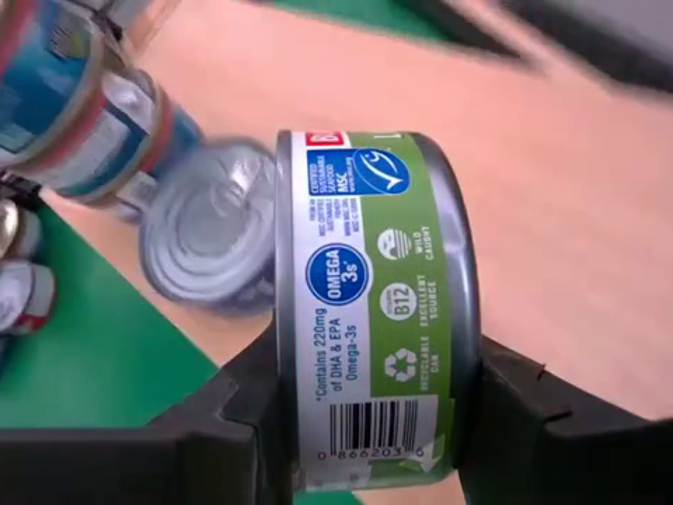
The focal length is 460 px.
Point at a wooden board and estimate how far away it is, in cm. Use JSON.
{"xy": [599, 226], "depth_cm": 17.7}
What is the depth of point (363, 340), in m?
0.07
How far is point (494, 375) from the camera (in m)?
0.07
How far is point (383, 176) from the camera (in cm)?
8.2
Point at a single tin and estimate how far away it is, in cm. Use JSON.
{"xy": [213, 232], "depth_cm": 21.0}
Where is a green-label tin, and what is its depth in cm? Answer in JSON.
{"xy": [375, 316], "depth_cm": 7.3}
